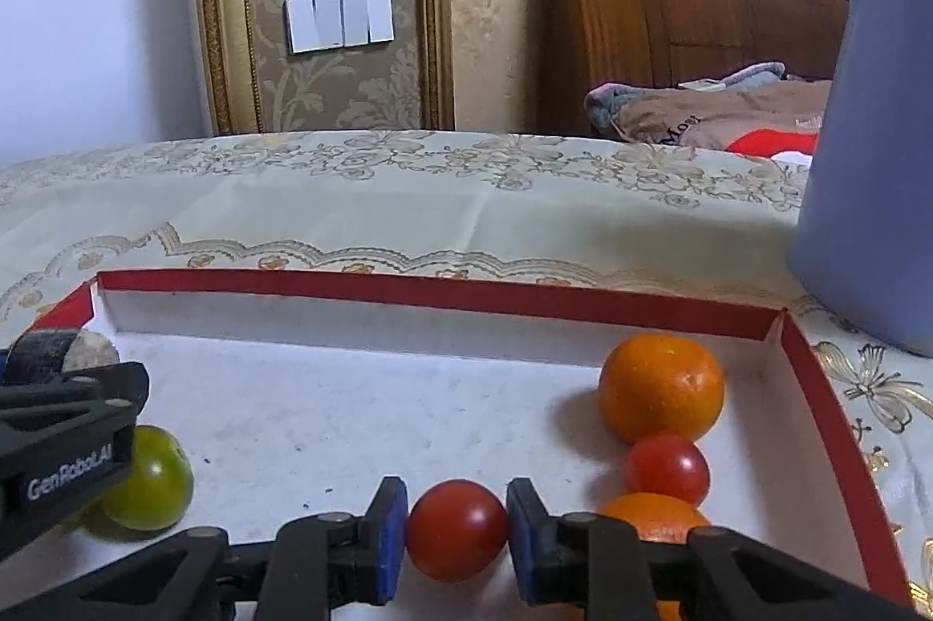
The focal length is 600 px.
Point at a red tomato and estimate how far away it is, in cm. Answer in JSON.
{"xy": [457, 526], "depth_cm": 12.4}
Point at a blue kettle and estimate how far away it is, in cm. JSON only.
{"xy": [921, 215], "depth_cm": 22.3}
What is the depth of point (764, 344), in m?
0.219
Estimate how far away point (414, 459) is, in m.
0.202
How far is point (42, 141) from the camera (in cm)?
72.3
